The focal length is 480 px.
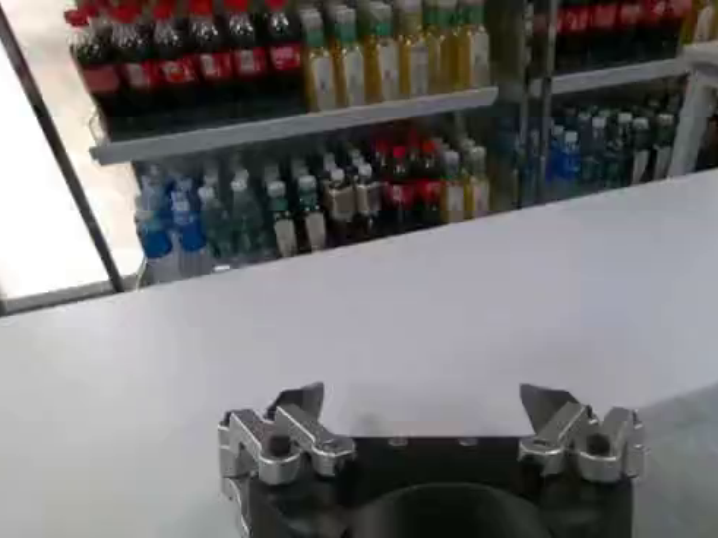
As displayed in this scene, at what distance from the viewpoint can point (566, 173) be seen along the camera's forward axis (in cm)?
125.1

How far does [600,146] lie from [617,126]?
73 mm

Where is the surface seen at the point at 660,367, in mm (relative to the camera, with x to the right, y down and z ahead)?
(160, 52, 242)

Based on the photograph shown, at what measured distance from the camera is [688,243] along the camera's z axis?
0.339 m

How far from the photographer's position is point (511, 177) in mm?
1177

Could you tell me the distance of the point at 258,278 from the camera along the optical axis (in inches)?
14.47

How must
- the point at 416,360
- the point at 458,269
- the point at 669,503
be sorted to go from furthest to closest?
the point at 458,269 > the point at 416,360 > the point at 669,503

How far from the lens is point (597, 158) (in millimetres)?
1264

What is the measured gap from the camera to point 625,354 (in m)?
0.254

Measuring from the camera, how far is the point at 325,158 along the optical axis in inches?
48.59

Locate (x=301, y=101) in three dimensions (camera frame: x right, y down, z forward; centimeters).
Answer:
(-12.3, -37.0, 108.1)

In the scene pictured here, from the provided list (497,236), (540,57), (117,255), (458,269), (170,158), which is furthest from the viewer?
(117,255)

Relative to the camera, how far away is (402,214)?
1216 millimetres

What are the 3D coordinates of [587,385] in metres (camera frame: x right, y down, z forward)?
(0.118, 0.060, 0.239)

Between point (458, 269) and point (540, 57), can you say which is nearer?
point (458, 269)

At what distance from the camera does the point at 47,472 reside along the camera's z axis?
0.784 feet

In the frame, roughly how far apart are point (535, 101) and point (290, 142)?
634mm

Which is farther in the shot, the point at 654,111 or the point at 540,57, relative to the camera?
the point at 654,111

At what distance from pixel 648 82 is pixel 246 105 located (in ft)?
3.849

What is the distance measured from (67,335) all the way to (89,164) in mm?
1449

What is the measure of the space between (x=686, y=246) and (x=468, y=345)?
198 millimetres

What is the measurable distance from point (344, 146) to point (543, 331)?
110.4 centimetres

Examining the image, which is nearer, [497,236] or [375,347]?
[375,347]
